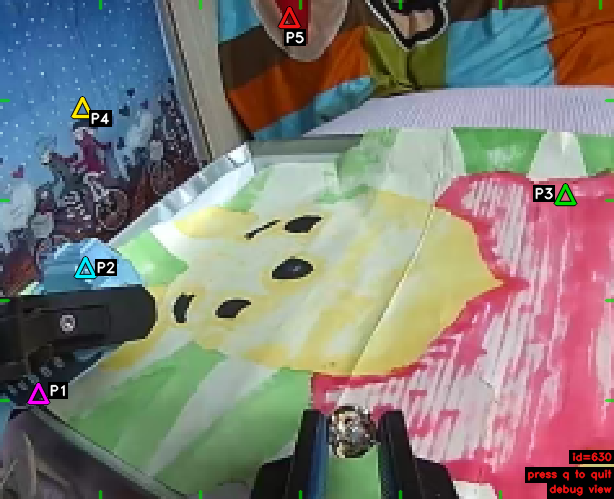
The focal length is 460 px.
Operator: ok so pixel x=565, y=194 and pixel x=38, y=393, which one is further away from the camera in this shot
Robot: Pixel x=565, y=194
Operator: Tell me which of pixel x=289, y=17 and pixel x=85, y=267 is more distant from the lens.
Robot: Pixel x=289, y=17
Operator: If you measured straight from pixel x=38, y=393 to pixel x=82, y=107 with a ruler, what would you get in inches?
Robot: 35.9 inches
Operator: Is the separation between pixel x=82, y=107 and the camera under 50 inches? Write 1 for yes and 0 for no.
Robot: 1
